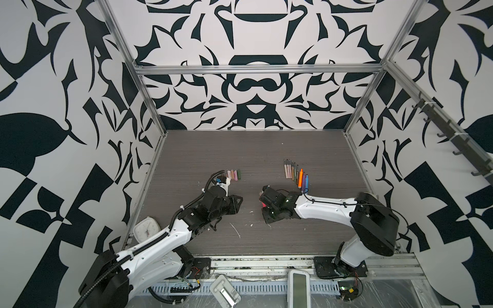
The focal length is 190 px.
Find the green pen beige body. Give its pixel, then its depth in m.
(285, 162), 1.079 m
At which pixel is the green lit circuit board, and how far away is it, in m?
(348, 290), 0.711 m
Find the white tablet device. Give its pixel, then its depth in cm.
(299, 281), 68.8 cm
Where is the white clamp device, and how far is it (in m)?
(221, 285), 0.699 m
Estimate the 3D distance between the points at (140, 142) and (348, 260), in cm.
106.7
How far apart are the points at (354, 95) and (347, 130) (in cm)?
24.9
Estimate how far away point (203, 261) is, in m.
0.76
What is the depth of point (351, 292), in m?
0.71
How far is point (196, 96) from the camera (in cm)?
108.9
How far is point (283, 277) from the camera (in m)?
0.73
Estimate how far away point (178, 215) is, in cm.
59.0
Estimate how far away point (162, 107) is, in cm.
114.6
